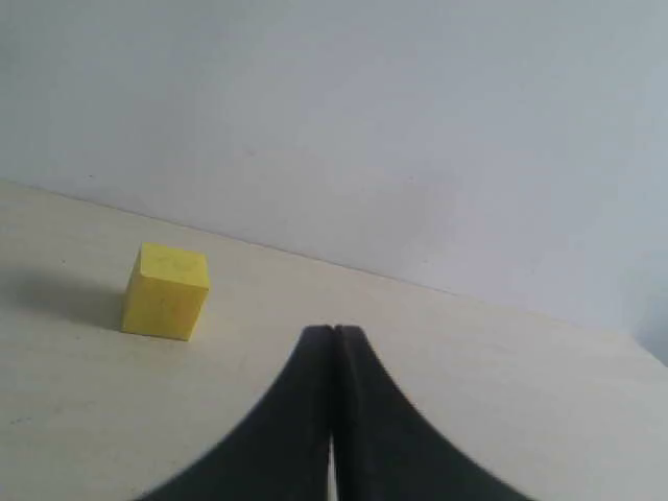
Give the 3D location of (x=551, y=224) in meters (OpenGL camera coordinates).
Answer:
(0.349, 0.004, -0.822)

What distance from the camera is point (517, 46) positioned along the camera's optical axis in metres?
0.670

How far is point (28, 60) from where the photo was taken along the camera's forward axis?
55.2 centimetres

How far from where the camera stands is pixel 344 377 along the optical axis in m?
0.092

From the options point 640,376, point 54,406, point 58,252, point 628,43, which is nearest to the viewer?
point 54,406

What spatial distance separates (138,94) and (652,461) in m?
0.740

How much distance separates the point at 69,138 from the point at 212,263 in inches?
8.53

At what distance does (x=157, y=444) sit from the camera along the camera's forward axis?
36.2 centimetres

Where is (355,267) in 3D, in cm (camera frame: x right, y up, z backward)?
(3.5, -6.1, -77.3)

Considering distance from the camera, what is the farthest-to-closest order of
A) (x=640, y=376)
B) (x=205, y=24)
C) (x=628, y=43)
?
(x=640, y=376) > (x=628, y=43) > (x=205, y=24)

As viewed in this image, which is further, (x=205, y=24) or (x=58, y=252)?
(x=205, y=24)

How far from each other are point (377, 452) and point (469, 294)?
817 mm

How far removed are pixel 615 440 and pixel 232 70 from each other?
2.081ft

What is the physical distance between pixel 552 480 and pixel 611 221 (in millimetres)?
492

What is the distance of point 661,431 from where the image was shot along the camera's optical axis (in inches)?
27.41

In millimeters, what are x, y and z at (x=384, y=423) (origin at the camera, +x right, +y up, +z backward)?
(8, -29, -77)

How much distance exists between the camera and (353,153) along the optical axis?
687 millimetres

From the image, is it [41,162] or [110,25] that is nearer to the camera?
[110,25]

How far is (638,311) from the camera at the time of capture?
968 millimetres

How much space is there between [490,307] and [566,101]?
1.114 feet

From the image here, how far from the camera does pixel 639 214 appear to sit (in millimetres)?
855

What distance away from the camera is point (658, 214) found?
0.865 metres

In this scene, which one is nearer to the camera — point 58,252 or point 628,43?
point 58,252
